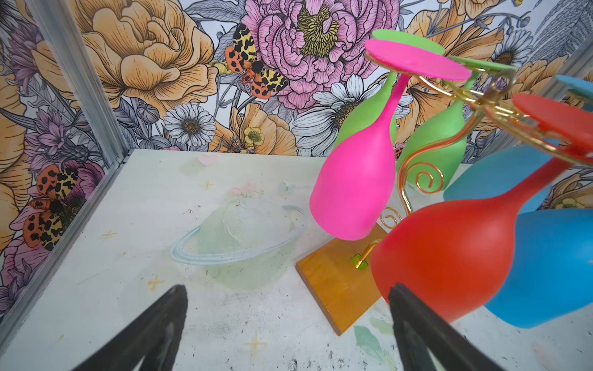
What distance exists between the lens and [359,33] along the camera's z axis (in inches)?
18.41

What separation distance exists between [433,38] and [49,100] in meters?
0.807

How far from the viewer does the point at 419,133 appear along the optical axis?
1.010 feet

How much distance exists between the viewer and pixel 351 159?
0.650ft

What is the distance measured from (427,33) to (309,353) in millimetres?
653

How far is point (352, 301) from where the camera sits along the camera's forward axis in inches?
13.54

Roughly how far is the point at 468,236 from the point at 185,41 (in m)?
0.545

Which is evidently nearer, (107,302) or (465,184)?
(465,184)

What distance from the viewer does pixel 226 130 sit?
0.579 metres

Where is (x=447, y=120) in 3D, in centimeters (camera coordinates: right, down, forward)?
(22.2, -7.7, 29.2)

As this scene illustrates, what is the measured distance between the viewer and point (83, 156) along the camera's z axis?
1.516 ft

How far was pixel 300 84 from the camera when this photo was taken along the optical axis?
0.524 meters

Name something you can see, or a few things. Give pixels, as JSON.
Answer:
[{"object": "red glass", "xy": [456, 257]}]

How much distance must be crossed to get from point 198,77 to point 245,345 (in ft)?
1.649

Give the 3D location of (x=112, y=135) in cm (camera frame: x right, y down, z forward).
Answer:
(-43.6, -10.0, 51.5)

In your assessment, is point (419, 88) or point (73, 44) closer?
point (73, 44)

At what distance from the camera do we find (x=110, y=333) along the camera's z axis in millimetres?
289

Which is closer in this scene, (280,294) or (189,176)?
(280,294)
